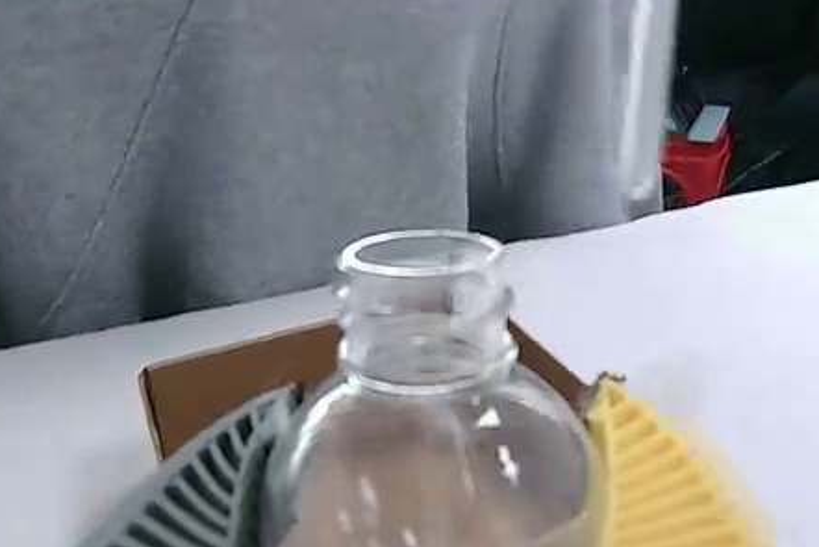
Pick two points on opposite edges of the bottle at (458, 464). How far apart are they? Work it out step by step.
Physical size ≈ 3.9 cm
Edges: (269, 464), (592, 464)
Size in pixels = 592 − 269 = 323 px
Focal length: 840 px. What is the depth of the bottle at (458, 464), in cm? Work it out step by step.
Depth = focal length × physical size / size in pixels = 840 × 3.9 / 323 = 10.1 cm
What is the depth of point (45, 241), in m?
0.441
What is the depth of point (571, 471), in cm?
9.9
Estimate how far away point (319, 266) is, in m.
0.508
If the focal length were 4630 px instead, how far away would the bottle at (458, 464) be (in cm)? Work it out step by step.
Depth = focal length × physical size / size in pixels = 4630 × 3.9 / 323 = 55.9 cm
